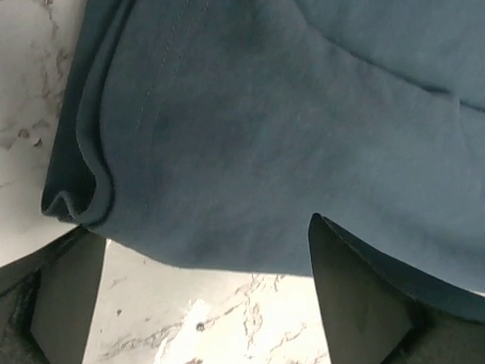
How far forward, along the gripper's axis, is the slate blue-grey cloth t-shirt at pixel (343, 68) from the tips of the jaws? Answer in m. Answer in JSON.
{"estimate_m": 0.058}
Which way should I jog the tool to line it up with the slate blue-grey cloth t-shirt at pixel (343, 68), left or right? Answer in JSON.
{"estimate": "right"}
